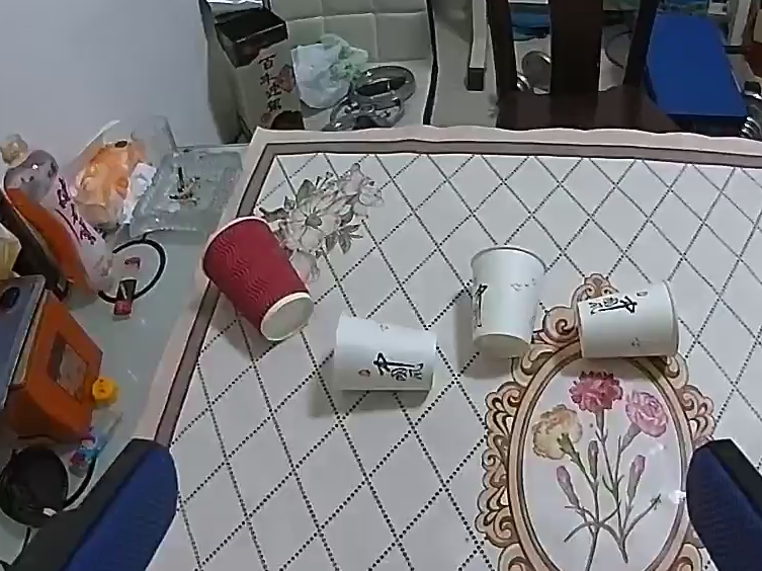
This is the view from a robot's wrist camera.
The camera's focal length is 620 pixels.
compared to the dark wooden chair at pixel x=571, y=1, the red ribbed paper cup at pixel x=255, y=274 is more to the left in this shot.
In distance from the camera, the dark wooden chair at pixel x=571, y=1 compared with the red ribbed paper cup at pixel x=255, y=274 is farther.
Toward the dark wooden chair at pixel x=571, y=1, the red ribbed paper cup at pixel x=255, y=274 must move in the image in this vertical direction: up.
